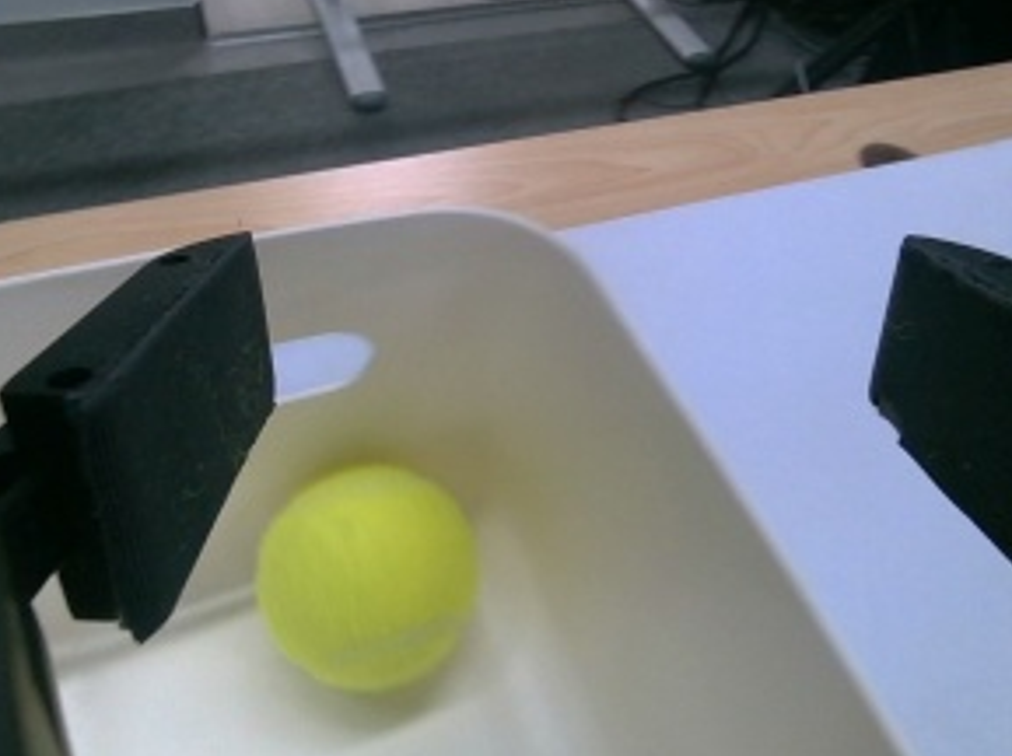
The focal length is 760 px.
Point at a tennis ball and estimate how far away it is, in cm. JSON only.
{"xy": [369, 558], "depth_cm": 20.9}
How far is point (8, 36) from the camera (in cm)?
138.7
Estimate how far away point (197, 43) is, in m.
1.570
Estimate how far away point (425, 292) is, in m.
0.200
